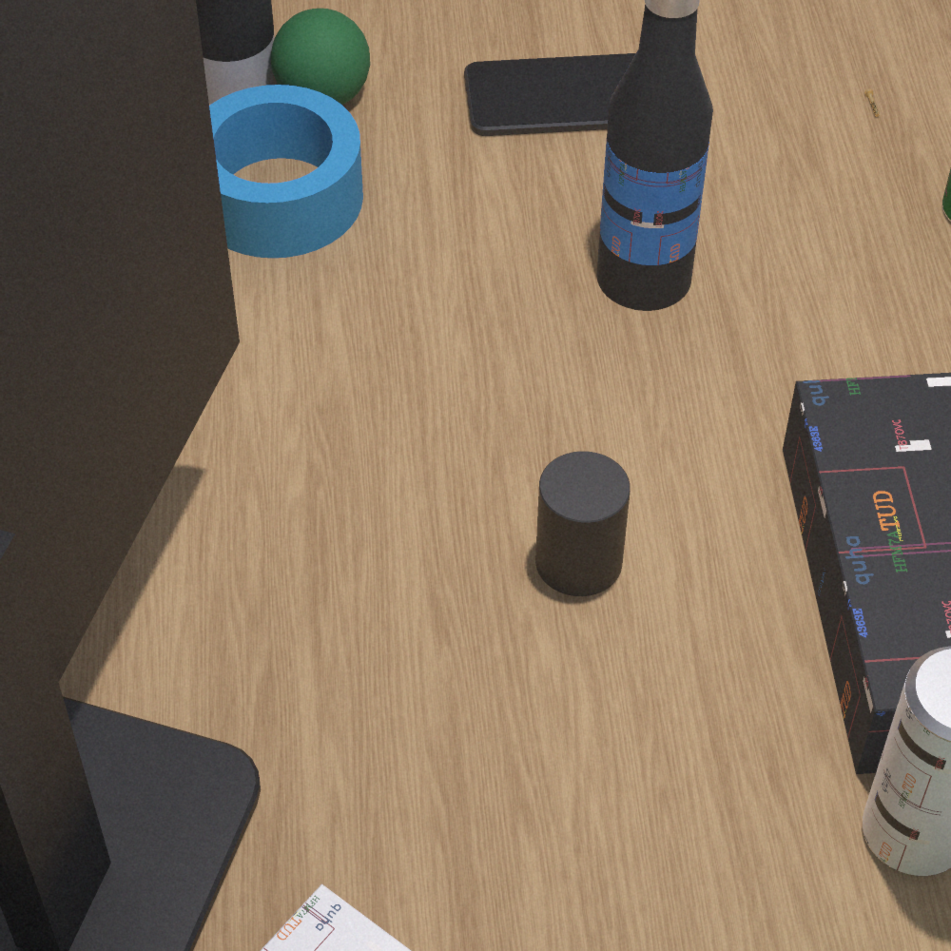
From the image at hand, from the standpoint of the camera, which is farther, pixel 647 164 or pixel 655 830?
pixel 647 164

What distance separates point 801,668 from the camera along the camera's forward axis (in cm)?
107.0

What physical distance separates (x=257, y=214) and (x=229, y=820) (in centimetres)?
40.9

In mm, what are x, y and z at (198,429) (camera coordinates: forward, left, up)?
(1173, 164, 27)

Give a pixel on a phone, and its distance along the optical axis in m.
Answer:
[542, 93], 1.351 m

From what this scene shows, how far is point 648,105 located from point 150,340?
341 millimetres

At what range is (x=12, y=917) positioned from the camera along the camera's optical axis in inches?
36.55

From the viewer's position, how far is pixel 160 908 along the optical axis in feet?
3.179

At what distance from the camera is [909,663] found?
3.275ft

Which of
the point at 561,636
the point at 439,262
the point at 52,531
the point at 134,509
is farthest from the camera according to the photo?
the point at 439,262

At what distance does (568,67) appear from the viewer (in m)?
1.368

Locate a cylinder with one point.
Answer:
(581, 523)

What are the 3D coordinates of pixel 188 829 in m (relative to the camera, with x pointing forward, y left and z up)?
(0.996, 0.144, -0.178)

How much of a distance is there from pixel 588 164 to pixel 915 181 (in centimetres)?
21.6

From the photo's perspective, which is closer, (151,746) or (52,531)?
(52,531)

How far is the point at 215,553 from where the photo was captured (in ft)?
3.662

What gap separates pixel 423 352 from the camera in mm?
1213

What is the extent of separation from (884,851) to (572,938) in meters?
0.161

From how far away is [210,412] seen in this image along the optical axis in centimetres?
118.2
